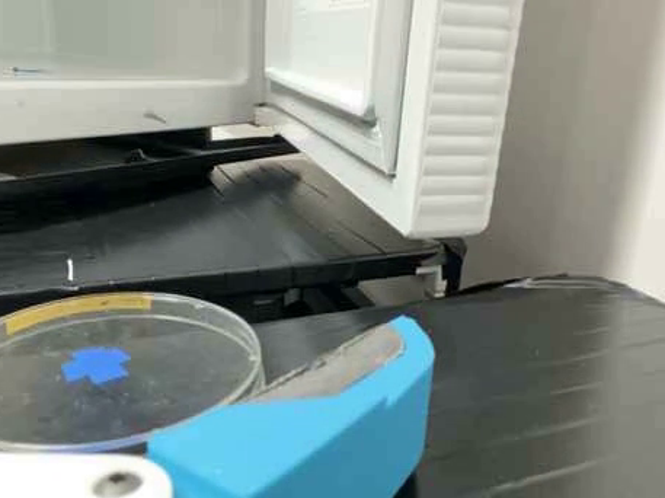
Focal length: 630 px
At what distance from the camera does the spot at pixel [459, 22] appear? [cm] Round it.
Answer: Estimated at 23 centimeters.
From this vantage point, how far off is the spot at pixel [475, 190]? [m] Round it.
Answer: Depth: 0.25 meters.
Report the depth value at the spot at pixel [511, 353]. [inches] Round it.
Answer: About 9 inches from the camera.
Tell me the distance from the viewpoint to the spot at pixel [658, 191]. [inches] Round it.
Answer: It's 11 inches away.
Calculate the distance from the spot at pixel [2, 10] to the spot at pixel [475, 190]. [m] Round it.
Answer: About 0.56 meters apart.
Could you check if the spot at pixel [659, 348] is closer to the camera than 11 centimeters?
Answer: No.
